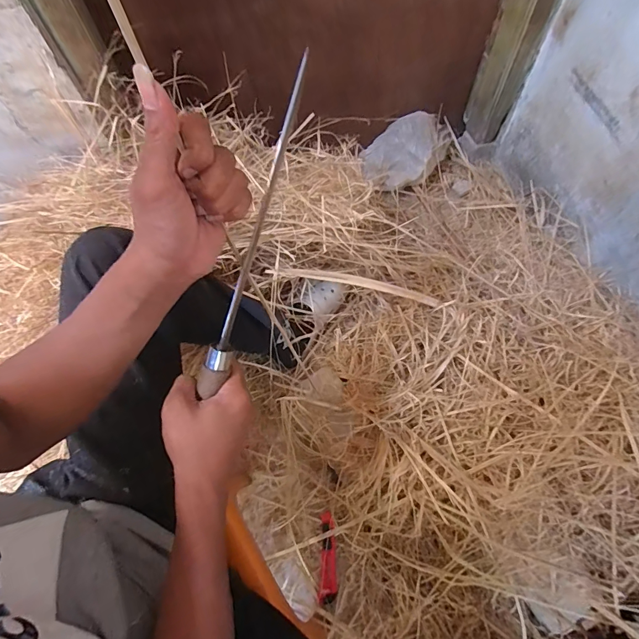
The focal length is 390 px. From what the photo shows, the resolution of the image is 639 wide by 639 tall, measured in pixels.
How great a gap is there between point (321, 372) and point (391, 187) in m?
0.537

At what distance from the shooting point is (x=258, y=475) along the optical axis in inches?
28.70

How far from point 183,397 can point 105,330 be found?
0.285 ft

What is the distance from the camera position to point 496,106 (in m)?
0.964

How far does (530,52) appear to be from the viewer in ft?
2.767

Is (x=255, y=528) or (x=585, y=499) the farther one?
(x=255, y=528)

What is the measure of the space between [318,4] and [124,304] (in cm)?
81.6

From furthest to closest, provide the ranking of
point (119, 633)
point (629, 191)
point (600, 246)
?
point (600, 246)
point (629, 191)
point (119, 633)

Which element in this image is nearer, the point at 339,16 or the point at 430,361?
the point at 430,361

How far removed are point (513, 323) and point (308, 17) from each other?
755mm

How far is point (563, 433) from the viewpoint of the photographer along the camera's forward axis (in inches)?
23.58

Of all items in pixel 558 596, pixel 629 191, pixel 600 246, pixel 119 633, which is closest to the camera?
pixel 119 633

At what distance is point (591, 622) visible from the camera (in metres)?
0.572

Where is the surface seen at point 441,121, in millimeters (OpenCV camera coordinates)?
(312, -508, 993)

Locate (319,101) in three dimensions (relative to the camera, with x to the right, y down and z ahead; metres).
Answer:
(0.001, -0.554, 0.985)

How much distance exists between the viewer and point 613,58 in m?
0.678

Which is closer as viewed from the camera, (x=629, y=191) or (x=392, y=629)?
(x=392, y=629)

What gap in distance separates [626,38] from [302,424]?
0.866 m

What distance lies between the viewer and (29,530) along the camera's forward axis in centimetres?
30.5

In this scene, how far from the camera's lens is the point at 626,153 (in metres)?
0.694

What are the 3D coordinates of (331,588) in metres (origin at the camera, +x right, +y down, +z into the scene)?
(0.021, 0.446, 0.641)

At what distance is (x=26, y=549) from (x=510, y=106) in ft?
3.854

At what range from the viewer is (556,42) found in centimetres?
78.6
